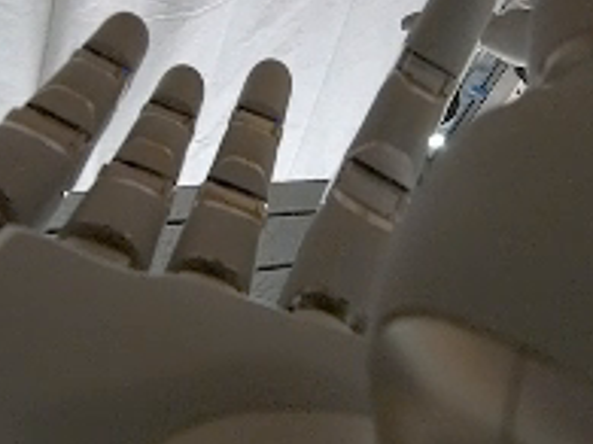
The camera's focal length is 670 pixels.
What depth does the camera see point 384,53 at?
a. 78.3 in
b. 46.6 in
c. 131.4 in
b.
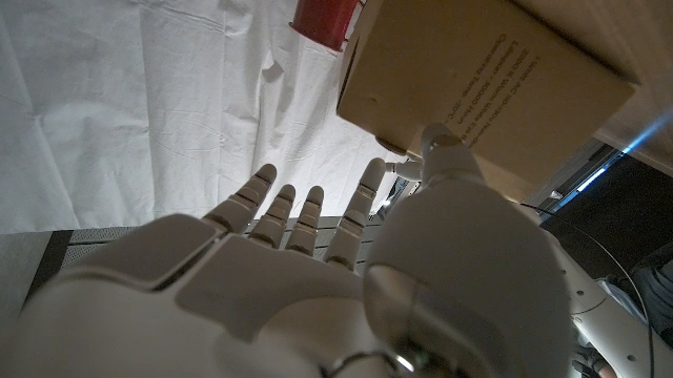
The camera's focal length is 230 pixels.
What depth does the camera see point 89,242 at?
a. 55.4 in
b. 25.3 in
a.
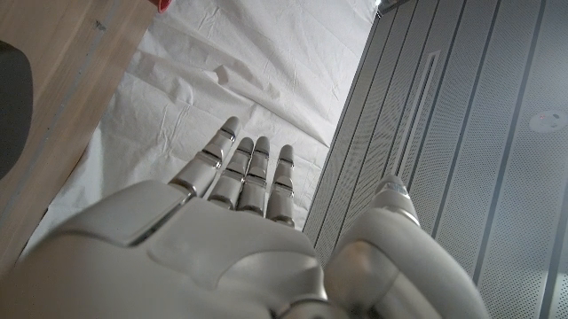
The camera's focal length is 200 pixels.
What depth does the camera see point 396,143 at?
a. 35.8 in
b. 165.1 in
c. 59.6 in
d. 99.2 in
c.
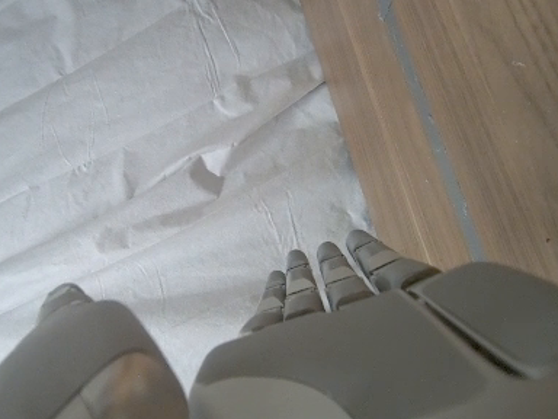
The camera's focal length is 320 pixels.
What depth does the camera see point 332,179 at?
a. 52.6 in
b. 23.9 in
b.
